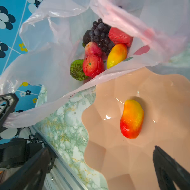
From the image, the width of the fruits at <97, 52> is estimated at 2.0 in.
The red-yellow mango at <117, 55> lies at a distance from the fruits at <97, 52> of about 3.0 in.
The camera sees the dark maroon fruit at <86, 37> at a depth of 15.2 in.
